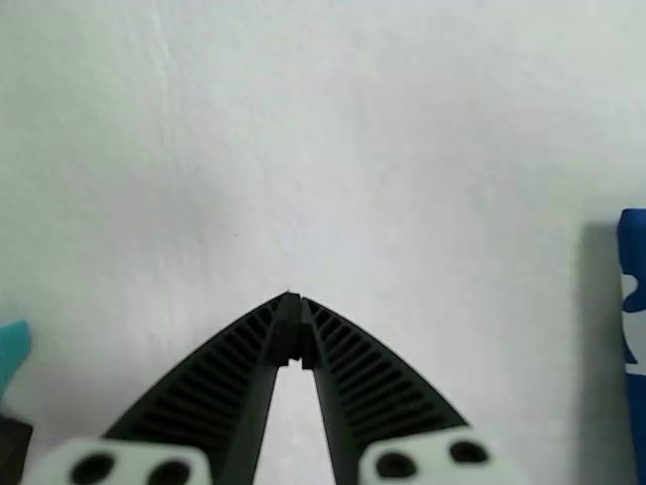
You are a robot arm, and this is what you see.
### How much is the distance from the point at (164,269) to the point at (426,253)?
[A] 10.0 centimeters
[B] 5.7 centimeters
A

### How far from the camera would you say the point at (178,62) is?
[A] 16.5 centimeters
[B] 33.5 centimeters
A

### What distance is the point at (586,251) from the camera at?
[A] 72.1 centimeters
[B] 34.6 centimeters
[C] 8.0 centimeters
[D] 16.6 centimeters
D

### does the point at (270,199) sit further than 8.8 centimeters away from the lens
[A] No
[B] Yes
B

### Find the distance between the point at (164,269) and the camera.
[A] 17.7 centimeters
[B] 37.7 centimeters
A

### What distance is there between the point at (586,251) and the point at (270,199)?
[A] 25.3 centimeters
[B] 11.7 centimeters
B

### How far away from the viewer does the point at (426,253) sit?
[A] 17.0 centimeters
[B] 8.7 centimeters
A

